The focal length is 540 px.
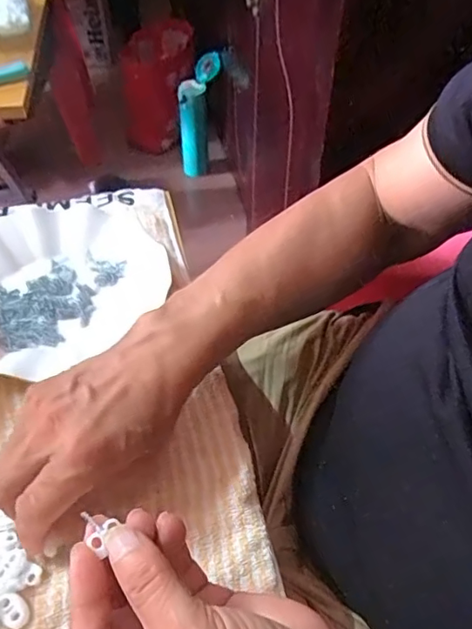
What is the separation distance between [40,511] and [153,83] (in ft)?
4.681

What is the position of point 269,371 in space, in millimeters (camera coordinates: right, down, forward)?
(29, 53, 468)

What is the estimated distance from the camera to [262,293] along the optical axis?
0.367 metres

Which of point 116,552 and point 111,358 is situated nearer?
point 116,552

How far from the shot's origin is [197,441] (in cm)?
36.4

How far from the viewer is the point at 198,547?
312 mm

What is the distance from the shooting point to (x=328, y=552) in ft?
1.238

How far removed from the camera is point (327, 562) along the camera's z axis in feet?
1.222

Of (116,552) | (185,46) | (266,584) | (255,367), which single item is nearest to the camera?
(116,552)

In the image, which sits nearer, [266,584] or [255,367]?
[266,584]

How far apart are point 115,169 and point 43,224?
3.533ft

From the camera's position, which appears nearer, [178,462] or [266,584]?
[266,584]

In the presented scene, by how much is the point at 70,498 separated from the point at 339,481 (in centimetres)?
22.0

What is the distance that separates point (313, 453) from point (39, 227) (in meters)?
0.308

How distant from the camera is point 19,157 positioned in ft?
4.477

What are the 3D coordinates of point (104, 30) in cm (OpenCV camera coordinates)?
(-44.0, -92.4, 203.3)

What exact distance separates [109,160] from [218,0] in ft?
1.606

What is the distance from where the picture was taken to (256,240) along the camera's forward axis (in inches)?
15.67

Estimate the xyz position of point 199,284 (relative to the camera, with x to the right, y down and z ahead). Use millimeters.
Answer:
(-24, -17, 377)

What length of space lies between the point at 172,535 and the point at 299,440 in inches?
8.21

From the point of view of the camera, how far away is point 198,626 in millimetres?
195

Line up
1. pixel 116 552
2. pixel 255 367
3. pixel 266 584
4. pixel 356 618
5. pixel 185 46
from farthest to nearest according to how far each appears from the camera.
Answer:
1. pixel 185 46
2. pixel 255 367
3. pixel 356 618
4. pixel 266 584
5. pixel 116 552

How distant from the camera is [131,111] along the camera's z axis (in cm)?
152.0
